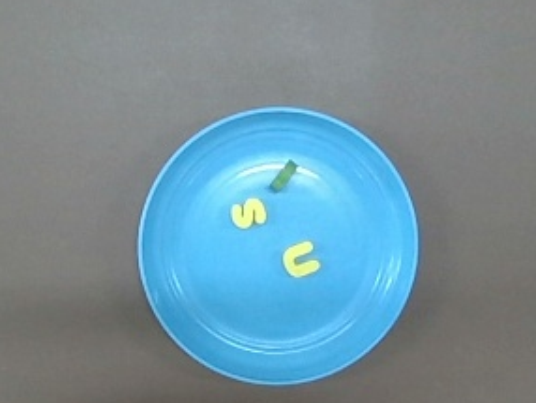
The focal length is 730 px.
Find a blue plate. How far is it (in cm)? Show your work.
Pixel: (278, 287)
Opposite edges: (179, 344), (376, 148)
Span in pixels = √((376 − 179)² + (344 − 148)²) = 278 px
True span ≈ 19.6 cm
Depth = focal length × true span ÷ span in pixels = 730 × 19.6 ÷ 278 = 51.5 cm
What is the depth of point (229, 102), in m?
0.520
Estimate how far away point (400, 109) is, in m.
0.520
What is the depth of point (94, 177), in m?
0.530
